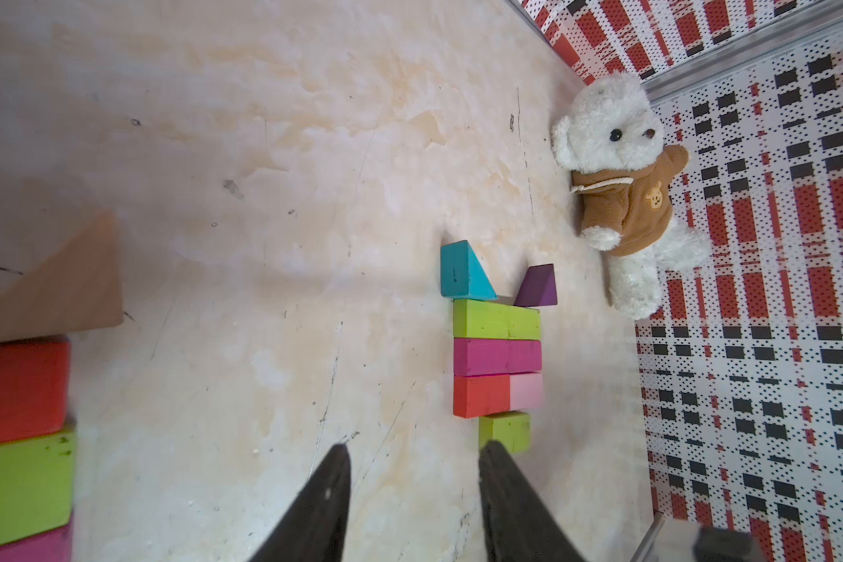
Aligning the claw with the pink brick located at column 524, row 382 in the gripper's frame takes 11 centimeters to the right and 14 centimeters down.
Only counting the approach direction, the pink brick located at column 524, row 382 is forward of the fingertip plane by 18 centimeters.
